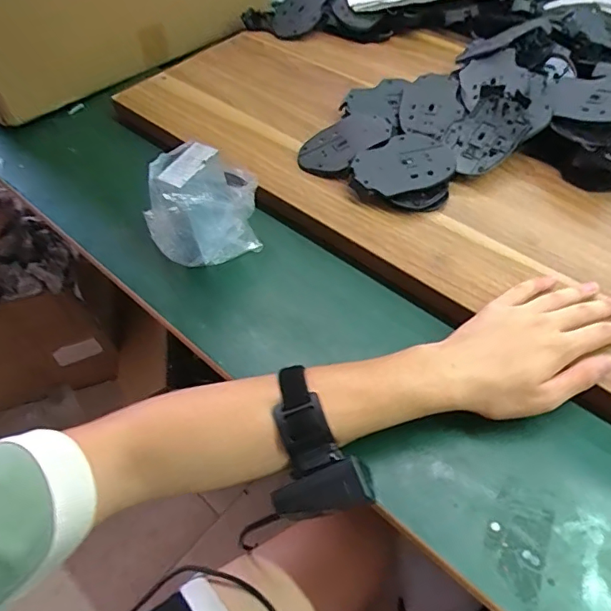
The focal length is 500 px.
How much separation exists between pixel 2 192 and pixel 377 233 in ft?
2.459

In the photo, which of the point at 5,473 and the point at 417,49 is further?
the point at 417,49

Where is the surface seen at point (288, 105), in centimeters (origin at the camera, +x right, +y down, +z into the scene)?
(-2.4, -27.8, 68.7)

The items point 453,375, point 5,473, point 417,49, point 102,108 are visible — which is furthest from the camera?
point 417,49

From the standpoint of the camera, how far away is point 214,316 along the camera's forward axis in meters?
0.482

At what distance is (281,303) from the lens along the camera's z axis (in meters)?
0.492

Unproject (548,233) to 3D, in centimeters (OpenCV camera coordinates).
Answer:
(24.4, -7.3, 49.8)

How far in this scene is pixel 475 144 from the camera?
1.828 ft

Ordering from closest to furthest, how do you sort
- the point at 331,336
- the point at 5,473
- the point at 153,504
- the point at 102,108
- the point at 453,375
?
1. the point at 5,473
2. the point at 453,375
3. the point at 331,336
4. the point at 102,108
5. the point at 153,504

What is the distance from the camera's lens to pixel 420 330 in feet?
1.514

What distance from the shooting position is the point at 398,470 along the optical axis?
389mm

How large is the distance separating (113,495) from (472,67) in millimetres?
626

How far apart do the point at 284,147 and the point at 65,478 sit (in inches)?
16.72

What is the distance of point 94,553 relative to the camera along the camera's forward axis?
1005mm

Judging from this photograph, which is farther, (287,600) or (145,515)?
(145,515)

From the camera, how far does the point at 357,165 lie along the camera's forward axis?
531mm

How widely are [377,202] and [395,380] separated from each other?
0.221 metres

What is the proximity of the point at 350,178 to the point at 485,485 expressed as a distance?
0.326 m

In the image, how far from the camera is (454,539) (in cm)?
35.7

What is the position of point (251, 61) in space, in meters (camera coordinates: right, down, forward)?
(-0.076, -0.345, 0.700)

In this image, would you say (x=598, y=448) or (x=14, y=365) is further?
(x=14, y=365)

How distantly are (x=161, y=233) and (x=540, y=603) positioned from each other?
1.518 feet

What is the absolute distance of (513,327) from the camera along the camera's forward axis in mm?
395
